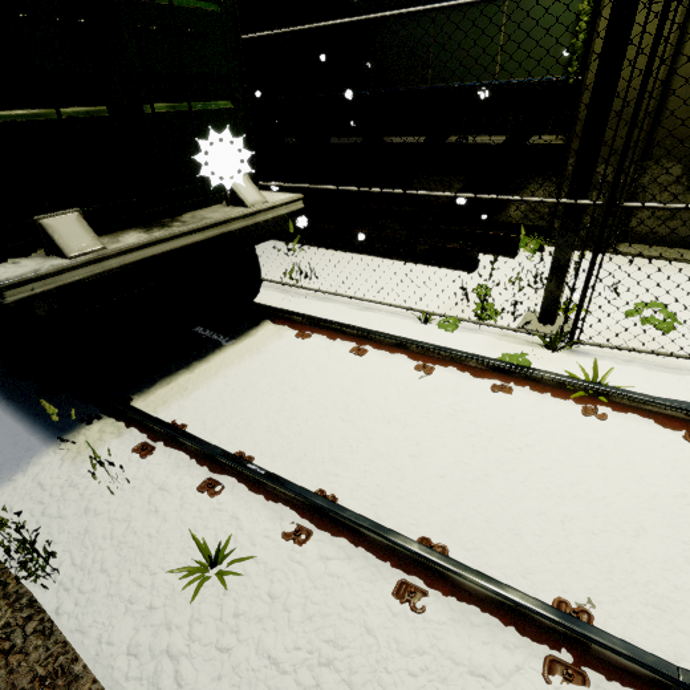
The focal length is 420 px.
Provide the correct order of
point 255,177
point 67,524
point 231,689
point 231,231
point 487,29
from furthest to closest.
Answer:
point 487,29, point 255,177, point 231,231, point 67,524, point 231,689

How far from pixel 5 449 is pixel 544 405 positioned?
173 inches

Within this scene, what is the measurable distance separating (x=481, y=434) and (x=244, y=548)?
1.92 metres

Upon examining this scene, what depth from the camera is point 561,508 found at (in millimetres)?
2691

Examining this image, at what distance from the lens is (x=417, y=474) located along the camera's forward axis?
2.94m

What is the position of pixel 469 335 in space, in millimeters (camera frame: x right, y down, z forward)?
(1350, -103, 4752)

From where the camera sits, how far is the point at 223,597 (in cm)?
222

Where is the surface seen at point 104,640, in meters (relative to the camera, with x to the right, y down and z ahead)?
(-1.25, 1.53, 2.09)

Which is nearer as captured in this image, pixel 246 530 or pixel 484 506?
pixel 246 530

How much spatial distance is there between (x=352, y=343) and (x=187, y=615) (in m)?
2.89

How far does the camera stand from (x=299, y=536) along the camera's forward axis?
248 cm

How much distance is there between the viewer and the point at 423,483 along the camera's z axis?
2875mm

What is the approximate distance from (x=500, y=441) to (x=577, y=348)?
199 cm

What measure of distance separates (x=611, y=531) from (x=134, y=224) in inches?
158

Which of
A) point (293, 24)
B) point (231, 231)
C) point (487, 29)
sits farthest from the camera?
point (293, 24)

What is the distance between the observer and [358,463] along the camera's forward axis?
3.02 meters

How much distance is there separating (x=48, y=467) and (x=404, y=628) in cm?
275

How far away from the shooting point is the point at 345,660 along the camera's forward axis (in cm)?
196

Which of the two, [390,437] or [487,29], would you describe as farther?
[487,29]

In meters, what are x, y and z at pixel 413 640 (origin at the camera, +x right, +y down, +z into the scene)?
(0.32, 1.42, 2.01)

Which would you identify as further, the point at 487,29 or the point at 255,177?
the point at 487,29

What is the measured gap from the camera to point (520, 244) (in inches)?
296

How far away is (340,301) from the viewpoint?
226 inches
